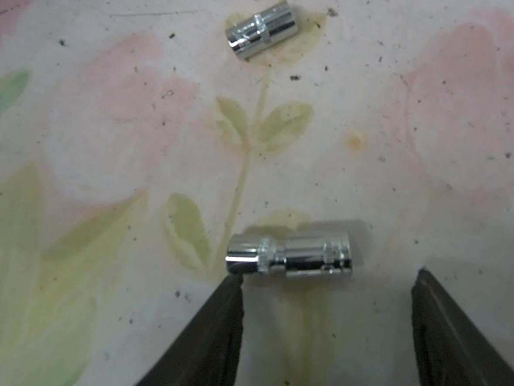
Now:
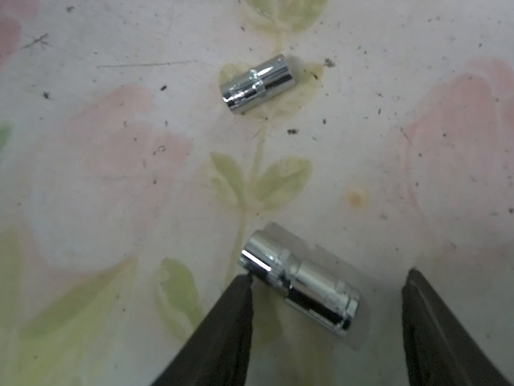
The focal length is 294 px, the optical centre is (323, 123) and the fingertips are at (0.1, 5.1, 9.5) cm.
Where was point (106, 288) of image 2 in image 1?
[118, 219]
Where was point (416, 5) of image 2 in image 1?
out of view
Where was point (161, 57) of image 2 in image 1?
[169, 7]
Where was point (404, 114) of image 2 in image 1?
[405, 62]
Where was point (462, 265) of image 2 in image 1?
[457, 205]
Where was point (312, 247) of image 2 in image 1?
[311, 186]
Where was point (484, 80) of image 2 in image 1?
[486, 30]
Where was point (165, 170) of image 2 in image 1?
[173, 113]
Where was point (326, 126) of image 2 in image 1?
[328, 73]
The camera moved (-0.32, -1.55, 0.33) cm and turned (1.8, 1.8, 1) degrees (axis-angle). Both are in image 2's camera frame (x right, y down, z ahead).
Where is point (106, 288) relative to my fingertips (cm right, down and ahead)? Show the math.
Same point in image 1: (118, 219)
Lens distortion: small, but non-square pixels can throw off triangulation
Depth ≈ 10.2 cm
Right of the camera ≈ -7.6 cm
Down from the camera ≈ 5.4 cm
From the fingertips = (right, down, depth) − fingertips = (-7.6, 5.4, 10.2) − (0.1, 5.1, 9.5) = (-7.7, 0.3, 0.7) cm
Is that point where the fingertips would close? no
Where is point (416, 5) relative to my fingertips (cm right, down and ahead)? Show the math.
Same point in image 1: out of view, so can't triangulate
Depth ≈ 12.0 cm
Right of the camera ≈ 3.8 cm
Down from the camera ≈ -4.5 cm
From the fingertips = (right, down, depth) − fingertips = (3.8, -4.5, 12.0) − (0.1, 5.1, 9.5) = (3.7, -9.6, 2.5) cm
Is that point where the fingertips would close? no
